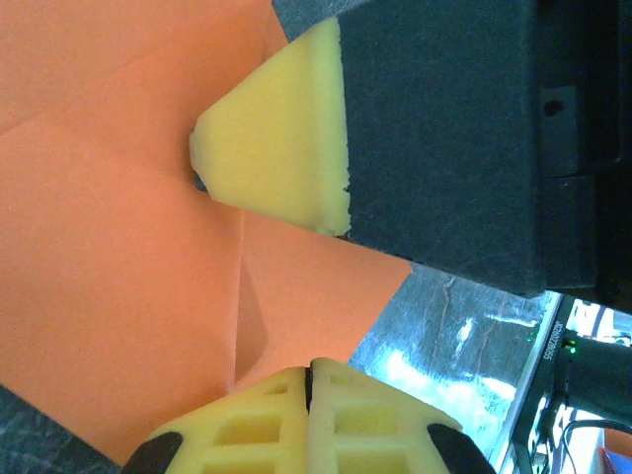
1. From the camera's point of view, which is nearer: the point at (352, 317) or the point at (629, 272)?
The point at (629, 272)
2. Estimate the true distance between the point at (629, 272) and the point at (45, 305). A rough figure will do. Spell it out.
Four inches
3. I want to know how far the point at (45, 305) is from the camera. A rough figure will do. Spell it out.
Three inches
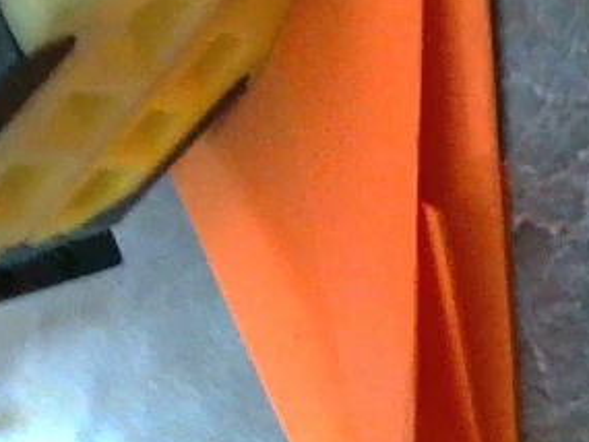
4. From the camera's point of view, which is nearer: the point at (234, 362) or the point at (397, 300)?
The point at (397, 300)
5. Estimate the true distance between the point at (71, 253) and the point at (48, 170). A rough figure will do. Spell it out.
Two inches
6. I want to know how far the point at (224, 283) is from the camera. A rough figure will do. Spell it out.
Five inches
